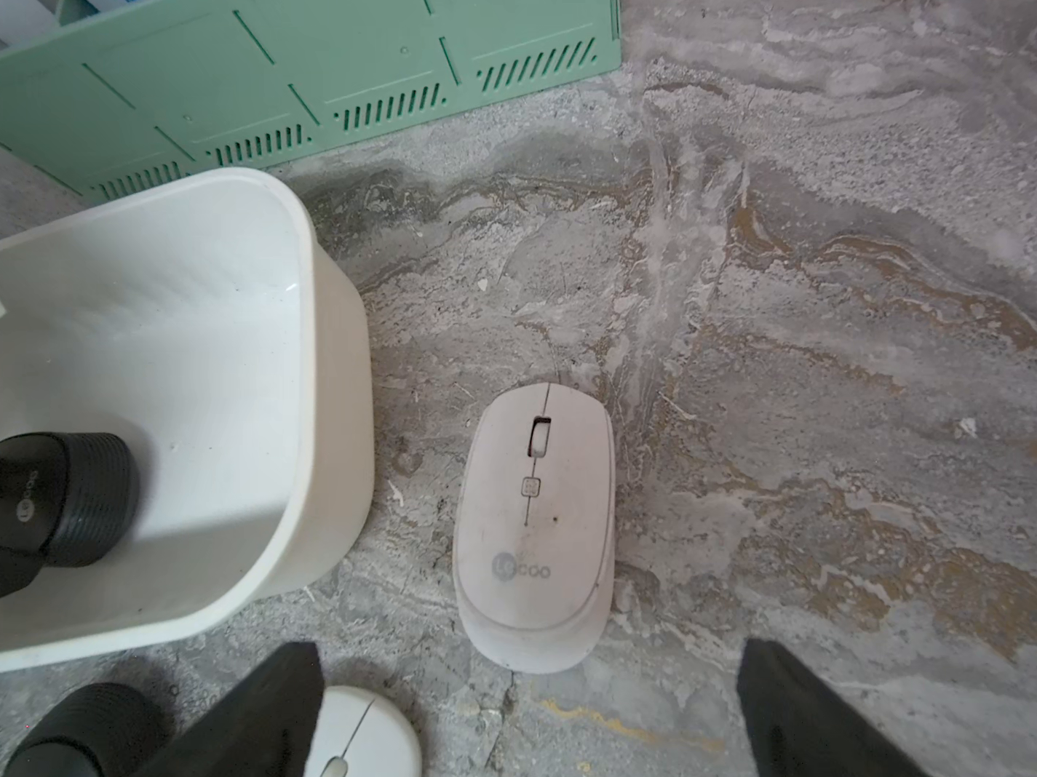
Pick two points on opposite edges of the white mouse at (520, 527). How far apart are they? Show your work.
Actual size ~ 5.8 cm
Opposite edges: (455, 525), (612, 530)
Size in pixels = sqrt((612 - 455)**2 + (530 - 525)**2) = 157 px
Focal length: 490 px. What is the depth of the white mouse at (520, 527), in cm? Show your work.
Distance = focal length * actual size / size in pixels = 490 * 5.8 / 157 = 18.1 cm
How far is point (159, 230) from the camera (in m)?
0.227
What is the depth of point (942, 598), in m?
0.166
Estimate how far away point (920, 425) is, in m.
0.181
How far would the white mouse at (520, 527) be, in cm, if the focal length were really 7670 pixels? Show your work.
Distance = focal length * actual size / size in pixels = 7670 * 5.8 / 157 = 283.4 cm
